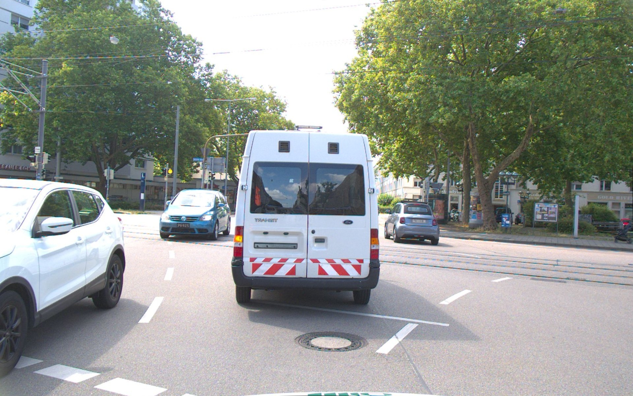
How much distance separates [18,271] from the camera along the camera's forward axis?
4.43 metres

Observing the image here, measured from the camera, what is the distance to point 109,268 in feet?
21.6

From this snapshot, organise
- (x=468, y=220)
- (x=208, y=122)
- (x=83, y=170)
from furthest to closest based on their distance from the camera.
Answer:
(x=83, y=170) > (x=208, y=122) > (x=468, y=220)

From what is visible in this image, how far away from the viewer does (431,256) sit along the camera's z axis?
47.5 ft

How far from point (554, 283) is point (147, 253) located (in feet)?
29.4

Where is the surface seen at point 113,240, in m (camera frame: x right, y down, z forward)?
(-2.64, 0.55, 6.73)

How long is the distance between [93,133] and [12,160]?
62.3 ft

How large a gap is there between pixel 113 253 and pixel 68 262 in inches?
52.2

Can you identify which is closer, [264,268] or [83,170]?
[264,268]

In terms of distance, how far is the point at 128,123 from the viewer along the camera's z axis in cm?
5111

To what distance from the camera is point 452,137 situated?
4097cm

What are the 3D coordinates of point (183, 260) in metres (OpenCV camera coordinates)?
(-3.07, 1.38, 11.83)

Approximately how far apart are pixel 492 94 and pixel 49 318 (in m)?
30.1

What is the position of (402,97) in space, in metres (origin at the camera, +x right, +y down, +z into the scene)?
(4.86, -5.57, 32.15)

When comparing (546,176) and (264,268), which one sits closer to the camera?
(264,268)

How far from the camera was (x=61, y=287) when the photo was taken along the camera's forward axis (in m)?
5.22

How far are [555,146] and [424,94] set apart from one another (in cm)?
1362

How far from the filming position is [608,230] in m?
38.1

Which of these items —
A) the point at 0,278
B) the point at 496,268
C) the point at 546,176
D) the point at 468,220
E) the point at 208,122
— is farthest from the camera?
the point at 208,122

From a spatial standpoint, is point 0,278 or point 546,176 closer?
point 0,278

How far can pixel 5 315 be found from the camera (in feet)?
14.1

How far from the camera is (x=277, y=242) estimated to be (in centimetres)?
674

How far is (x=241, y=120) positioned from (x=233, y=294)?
67.1 meters
